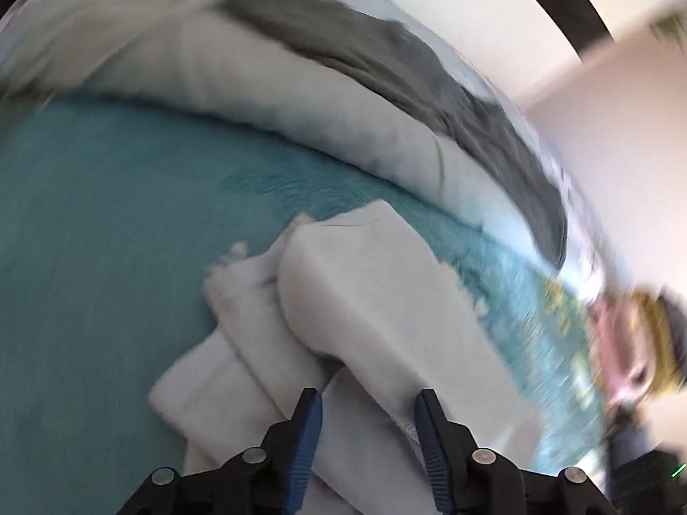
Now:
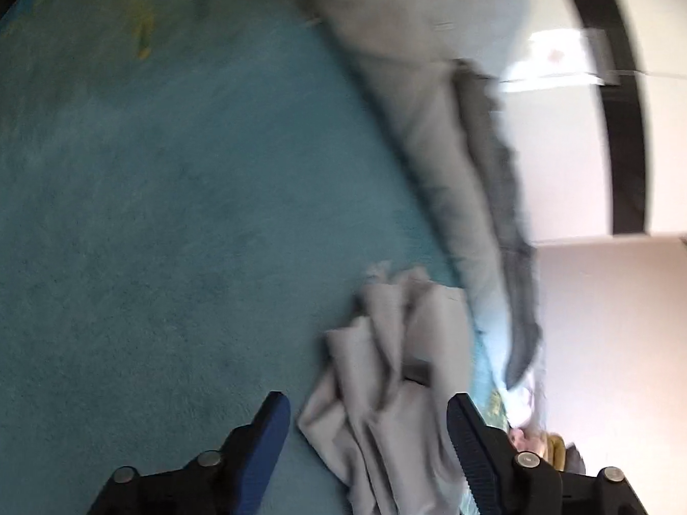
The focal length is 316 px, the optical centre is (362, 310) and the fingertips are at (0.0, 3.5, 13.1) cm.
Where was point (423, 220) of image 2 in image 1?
[291, 156]
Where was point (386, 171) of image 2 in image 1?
[195, 147]
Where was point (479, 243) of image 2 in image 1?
[382, 133]
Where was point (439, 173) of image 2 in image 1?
[252, 98]
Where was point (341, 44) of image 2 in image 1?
[78, 90]
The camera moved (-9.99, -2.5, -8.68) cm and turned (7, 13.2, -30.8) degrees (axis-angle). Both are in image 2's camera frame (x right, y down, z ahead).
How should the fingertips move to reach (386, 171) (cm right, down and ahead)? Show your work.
In image 1: (195, 147)
Lens distortion: too large to triangulate
Estimated depth ≈ 23.3 cm
Right of the camera ≈ 1.9 cm
Down from the camera ≈ -11.1 cm
From the fingertips = (right, down, depth) - fingertips = (1.9, -11.1, 23.3) - (0.0, 3.5, 13.1) = (1.9, -14.6, 10.2) cm
Is that point where the fingertips would close? no
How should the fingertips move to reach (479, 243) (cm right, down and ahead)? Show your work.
In image 1: (382, 133)
Lens distortion: significant, but it mostly cancels in the depth
With the camera's turn undone = (382, 133) rotated by (-7, -13.2, 30.8) degrees = (385, 196)
Disparity in x = 385 - 479 = -94 px
Pixels from centre = 385 - 362 = 23 px
Depth = (focal length · move right - pixels from centre · move ahead) / disparity = (316 · (-9.99) - 23 · (-8.68)) / (-94) = (-3156.84 - (-199.64)) / (-94) = -2957.2 / (-94) = 31.5 cm
Right of the camera ≈ 12.5 cm
Down from the camera ≈ -7.2 cm
From the fingertips = (right, down, depth) - fingertips = (12.5, -7.2, 31.5) - (0.0, 3.5, 13.1) = (12.5, -10.7, 18.4) cm
Is that point where the fingertips would close? no
